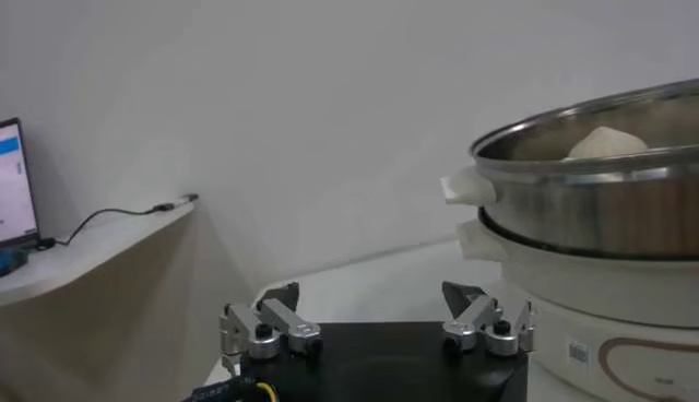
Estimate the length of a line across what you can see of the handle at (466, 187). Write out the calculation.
Actual size ≈ 4.4 cm
Endpoints: (445, 193), (490, 182)
Apparent size = √((490 - 445)² + (193 - 182)²) = 46 px
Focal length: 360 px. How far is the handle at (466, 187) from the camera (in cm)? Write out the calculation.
Depth = focal length × actual size / apparent size = 360 × 4.4 / 46 = 34.4 cm
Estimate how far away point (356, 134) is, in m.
0.670
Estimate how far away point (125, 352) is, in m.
0.857
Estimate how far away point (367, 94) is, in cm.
64.7
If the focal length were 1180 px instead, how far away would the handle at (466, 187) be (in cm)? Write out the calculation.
Depth = focal length × actual size / apparent size = 1180 × 4.4 / 46 = 112.9 cm
